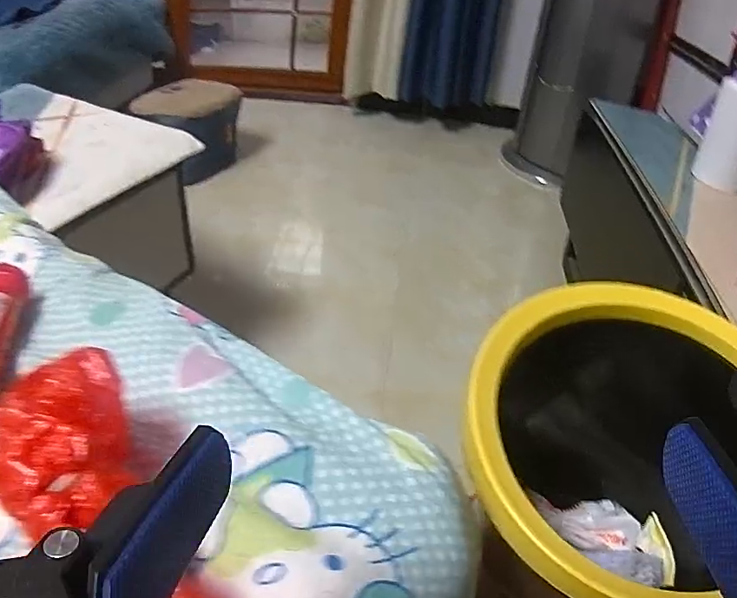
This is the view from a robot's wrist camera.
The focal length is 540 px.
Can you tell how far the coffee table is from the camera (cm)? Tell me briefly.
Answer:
Approximately 72.6 centimeters.
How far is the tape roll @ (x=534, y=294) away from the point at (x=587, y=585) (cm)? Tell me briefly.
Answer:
I can't answer that: there isn't a tape roll in the photo.
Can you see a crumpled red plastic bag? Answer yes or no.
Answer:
Yes
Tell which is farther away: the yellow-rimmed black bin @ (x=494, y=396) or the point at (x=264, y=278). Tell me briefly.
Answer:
The point at (x=264, y=278), by depth.
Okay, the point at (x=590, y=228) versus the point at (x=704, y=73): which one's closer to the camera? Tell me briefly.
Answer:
The closer one is the point at (x=590, y=228).
